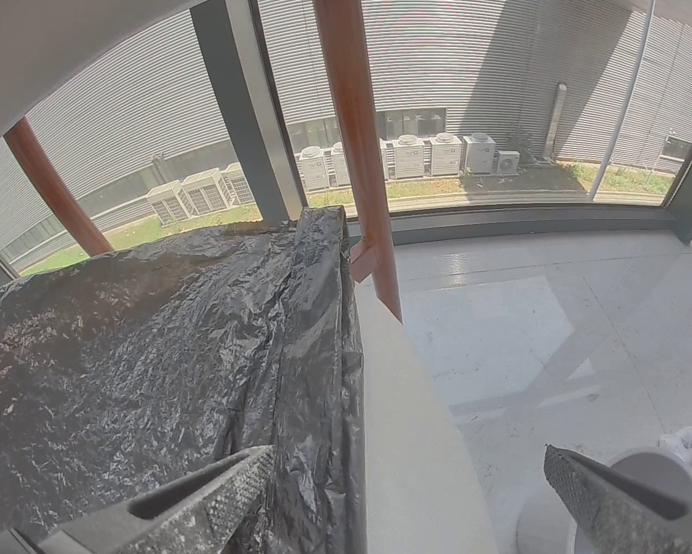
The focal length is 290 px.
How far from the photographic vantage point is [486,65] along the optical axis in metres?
0.56

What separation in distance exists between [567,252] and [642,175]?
460mm

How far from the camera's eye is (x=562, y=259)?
0.74 meters

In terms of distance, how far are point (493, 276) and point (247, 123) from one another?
2.314 feet

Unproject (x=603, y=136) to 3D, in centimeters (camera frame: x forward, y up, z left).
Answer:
(61.7, 46.5, -75.3)

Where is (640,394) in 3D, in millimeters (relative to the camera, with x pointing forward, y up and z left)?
(416, -262, -686)

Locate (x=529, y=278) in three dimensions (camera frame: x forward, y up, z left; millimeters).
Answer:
(719, 7, -523)

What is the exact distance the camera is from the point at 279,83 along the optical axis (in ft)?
1.99

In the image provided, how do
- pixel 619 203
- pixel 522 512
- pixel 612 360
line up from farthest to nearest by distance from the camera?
pixel 619 203, pixel 612 360, pixel 522 512

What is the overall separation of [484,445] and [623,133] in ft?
3.30

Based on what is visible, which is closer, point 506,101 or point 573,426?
point 573,426

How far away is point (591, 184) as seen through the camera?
0.73 m

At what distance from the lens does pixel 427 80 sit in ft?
1.96

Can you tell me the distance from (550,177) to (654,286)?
0.52 meters

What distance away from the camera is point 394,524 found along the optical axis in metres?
0.09

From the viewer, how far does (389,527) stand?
8.9 centimetres

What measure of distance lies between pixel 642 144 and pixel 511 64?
57.7cm

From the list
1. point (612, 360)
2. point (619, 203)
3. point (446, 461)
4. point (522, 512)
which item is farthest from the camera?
point (619, 203)

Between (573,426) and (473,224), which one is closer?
(573,426)

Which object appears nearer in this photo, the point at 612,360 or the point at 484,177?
the point at 612,360

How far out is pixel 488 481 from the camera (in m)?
0.40

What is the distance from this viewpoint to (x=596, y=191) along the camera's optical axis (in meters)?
0.74

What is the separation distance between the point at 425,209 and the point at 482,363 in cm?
48.4
